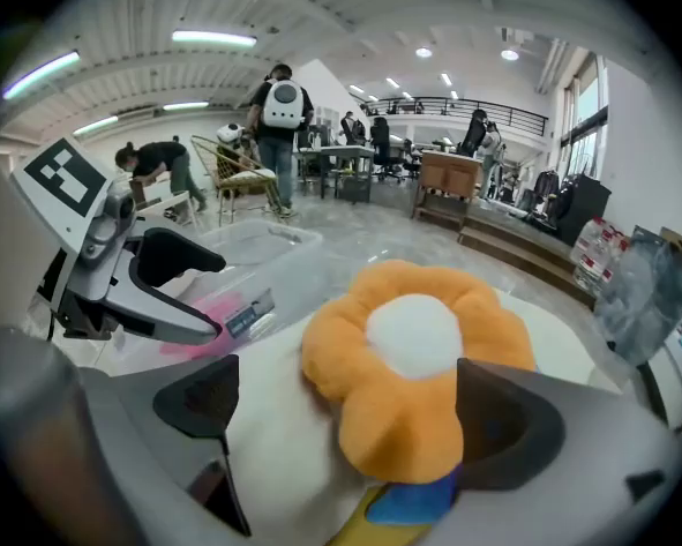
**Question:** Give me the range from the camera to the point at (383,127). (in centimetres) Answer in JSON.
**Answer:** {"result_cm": 247}

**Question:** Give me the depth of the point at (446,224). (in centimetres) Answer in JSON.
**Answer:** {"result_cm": 179}

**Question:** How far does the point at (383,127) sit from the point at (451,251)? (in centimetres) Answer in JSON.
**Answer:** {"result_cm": 265}

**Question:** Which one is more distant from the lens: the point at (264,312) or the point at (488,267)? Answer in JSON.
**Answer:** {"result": "point at (488,267)"}

